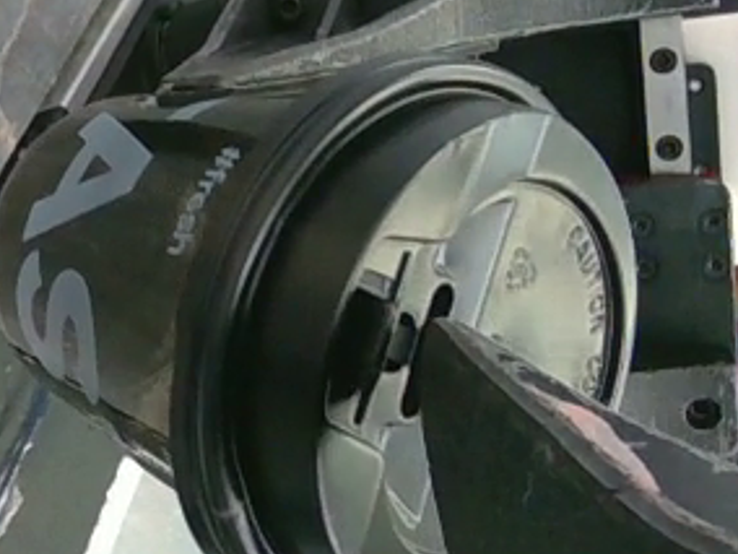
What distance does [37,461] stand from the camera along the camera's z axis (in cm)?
42.1

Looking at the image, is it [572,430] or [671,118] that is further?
[671,118]

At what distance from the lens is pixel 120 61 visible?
1.615 feet

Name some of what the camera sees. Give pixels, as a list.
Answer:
- lid (411,323)

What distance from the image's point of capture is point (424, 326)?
0.16 meters

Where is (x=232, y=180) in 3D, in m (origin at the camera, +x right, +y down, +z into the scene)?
(-0.019, -0.013, 0.156)

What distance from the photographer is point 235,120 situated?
0.17 metres

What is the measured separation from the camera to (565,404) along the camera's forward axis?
11.5 centimetres

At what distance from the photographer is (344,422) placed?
149 mm

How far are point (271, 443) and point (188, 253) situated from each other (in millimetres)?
29

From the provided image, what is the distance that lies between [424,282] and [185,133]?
44 mm

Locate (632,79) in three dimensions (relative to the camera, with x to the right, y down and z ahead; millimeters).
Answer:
(57, -45, 269)

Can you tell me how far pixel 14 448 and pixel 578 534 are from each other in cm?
34.6

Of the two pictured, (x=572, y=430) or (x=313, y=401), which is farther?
(x=313, y=401)

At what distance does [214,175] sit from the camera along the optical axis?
0.523 feet

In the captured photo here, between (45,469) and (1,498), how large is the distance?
2.6 cm

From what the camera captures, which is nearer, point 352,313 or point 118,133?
point 352,313

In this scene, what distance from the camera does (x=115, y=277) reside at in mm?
167
